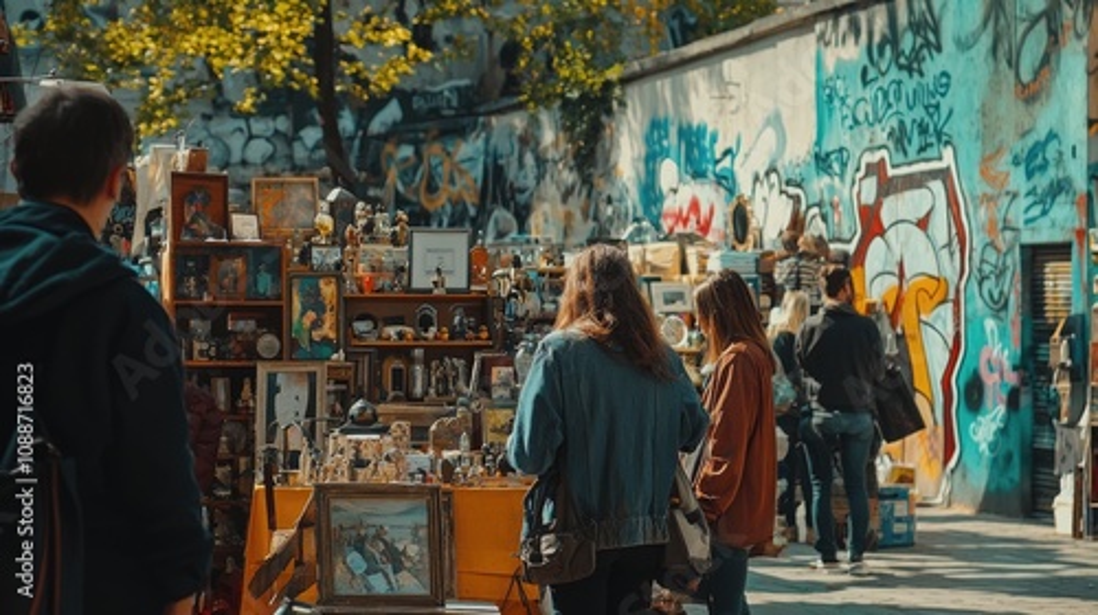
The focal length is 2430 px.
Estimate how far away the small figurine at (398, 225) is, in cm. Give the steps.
Opposite edges: (402, 210), (397, 246)
Physical span ≈ 24.2 cm
Span in the image = √((402 - 397)² + (246 - 210)²) = 36 px
Depth = focal length × physical span / span in the image = 2430 × 24.2 / 36 = 1633.5 cm
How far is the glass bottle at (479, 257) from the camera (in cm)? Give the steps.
Opposite edges: (478, 235), (481, 289)
Physical span ≈ 37.6 cm
Span in the image = √((481 - 478)² + (289 - 235)²) = 54 px
Depth = focal length × physical span / span in the image = 2430 × 37.6 / 54 = 1692.0 cm
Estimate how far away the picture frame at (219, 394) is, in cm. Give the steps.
Opposite edges: (220, 376), (221, 410)
Physical span ≈ 20.8 cm
Span in the image = √((221 - 220)² + (410 - 376)²) = 34 px
Depth = focal length × physical span / span in the image = 2430 × 20.8 / 34 = 1486.6 cm
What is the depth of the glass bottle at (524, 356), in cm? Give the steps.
Opposite edges: (532, 334), (517, 383)
Physical span ≈ 30.7 cm
Span in the image = √((532 - 517)² + (383 - 334)²) = 51 px
Depth = focal length × physical span / span in the image = 2430 × 30.7 / 51 = 1462.8 cm
